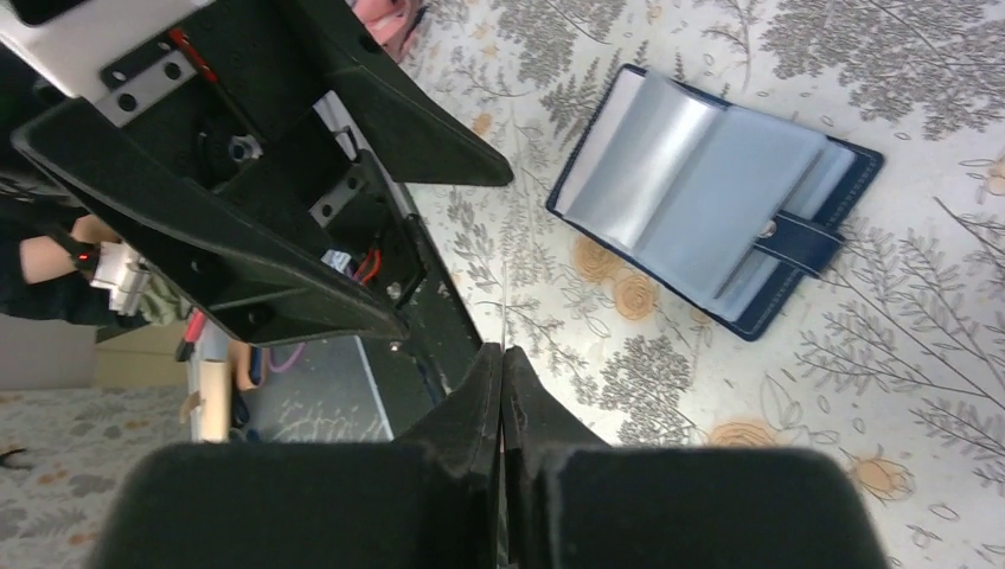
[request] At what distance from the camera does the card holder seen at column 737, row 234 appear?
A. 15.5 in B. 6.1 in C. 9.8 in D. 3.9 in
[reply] C.
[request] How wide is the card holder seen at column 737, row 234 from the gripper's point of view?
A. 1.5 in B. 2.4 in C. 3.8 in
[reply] C.
